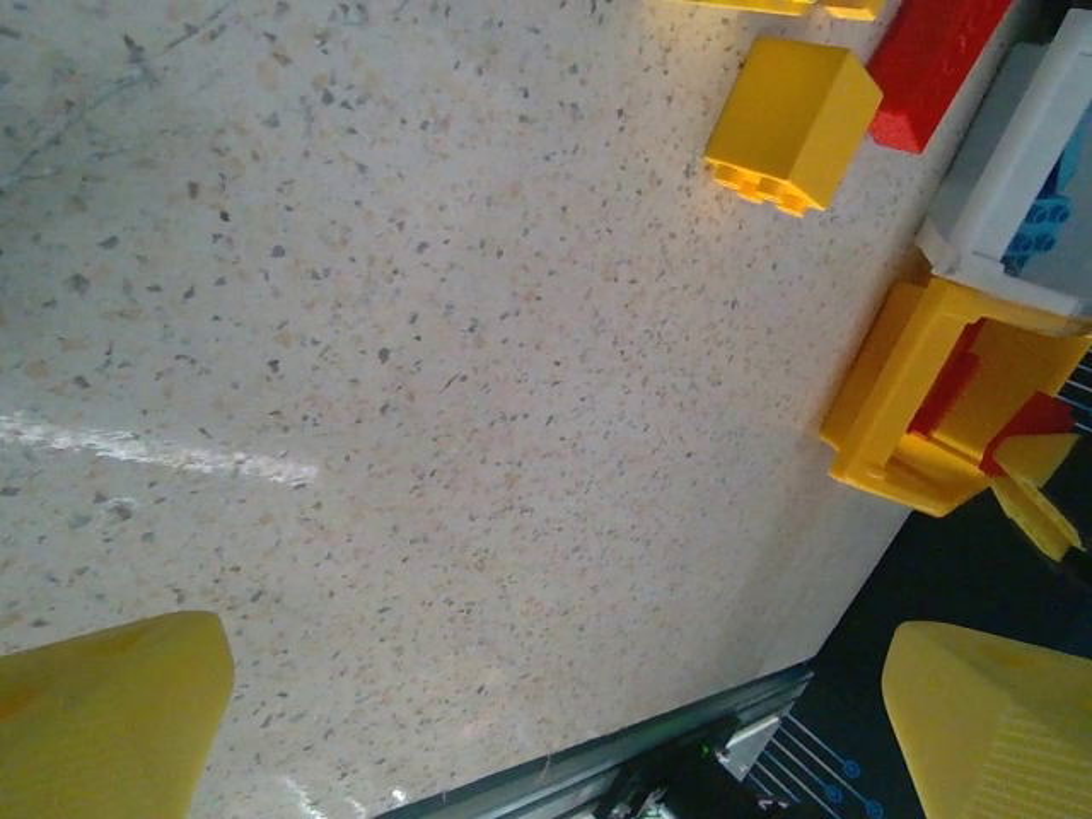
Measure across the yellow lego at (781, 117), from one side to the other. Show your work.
True span ≈ 4.3 cm
Edges: (730, 93), (854, 151)
Apparent span = sqrt((854 - 730)^2 + (151 - 93)^2) = 137 px
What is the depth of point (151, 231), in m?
0.12
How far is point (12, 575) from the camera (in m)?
0.13
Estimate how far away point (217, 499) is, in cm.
15.6
